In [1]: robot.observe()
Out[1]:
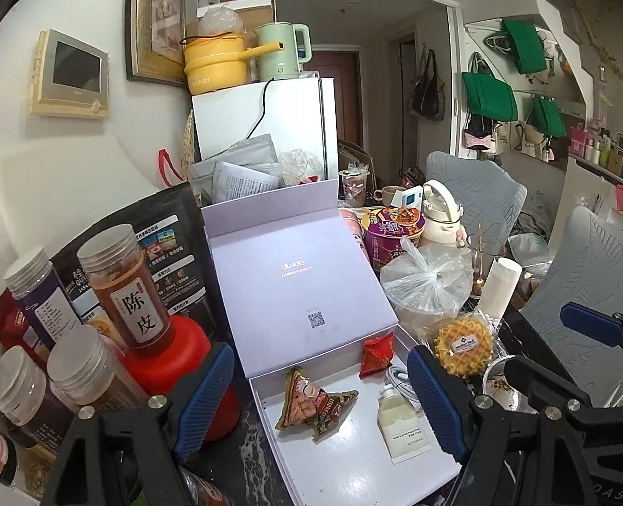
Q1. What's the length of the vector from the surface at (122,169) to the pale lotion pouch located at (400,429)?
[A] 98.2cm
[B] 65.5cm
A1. B

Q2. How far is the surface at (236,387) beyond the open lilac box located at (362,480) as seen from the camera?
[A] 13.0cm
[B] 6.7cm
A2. A

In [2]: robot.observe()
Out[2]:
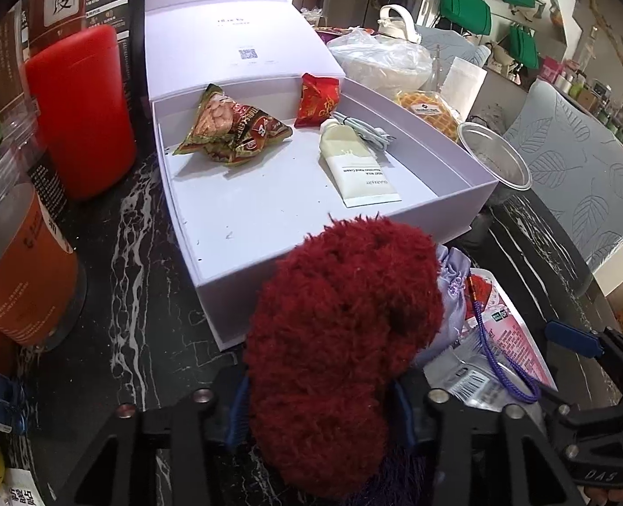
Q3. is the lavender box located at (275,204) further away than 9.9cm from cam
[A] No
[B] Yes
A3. B

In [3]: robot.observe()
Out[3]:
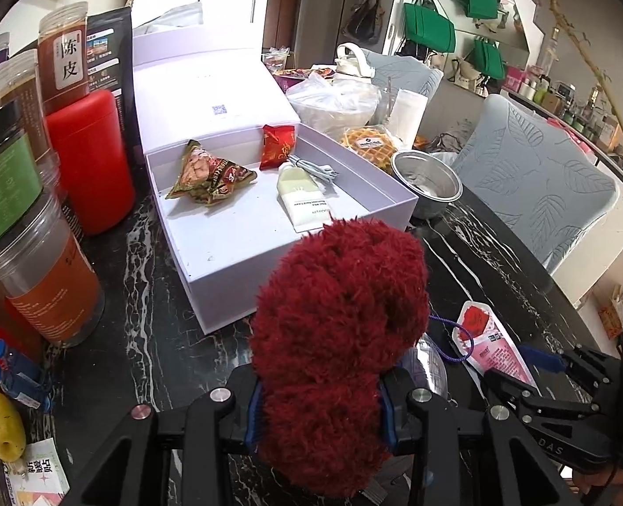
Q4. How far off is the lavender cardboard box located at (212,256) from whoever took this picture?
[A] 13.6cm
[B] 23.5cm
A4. B

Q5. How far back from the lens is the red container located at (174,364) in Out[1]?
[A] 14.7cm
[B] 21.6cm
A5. B

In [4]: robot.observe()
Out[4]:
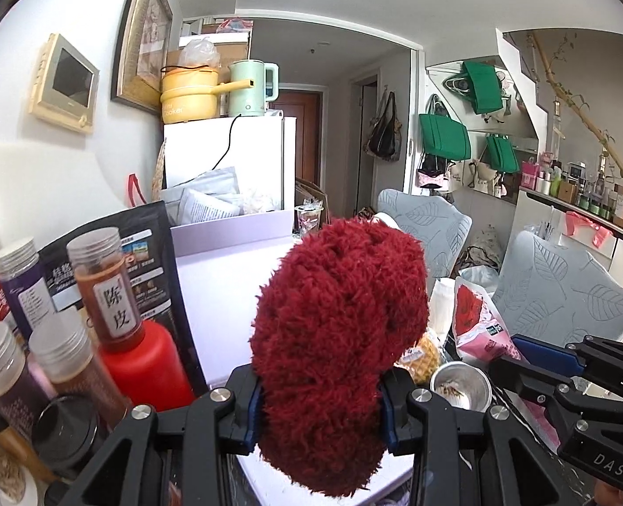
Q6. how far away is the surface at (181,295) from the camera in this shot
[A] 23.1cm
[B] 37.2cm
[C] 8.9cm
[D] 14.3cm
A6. B

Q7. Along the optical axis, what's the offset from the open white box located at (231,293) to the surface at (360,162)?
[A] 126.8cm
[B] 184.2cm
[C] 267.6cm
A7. C

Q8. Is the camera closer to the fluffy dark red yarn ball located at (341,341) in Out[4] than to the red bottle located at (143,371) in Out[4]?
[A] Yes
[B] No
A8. A

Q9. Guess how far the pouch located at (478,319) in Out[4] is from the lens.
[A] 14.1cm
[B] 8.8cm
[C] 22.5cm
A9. A

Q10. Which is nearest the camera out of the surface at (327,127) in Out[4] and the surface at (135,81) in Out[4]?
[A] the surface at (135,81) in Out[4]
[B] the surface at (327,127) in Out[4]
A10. A

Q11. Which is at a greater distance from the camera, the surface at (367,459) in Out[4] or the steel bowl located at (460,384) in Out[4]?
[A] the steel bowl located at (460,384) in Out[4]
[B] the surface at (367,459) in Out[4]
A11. A

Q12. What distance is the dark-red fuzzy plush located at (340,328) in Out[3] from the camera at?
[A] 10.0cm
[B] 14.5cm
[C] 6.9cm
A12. C

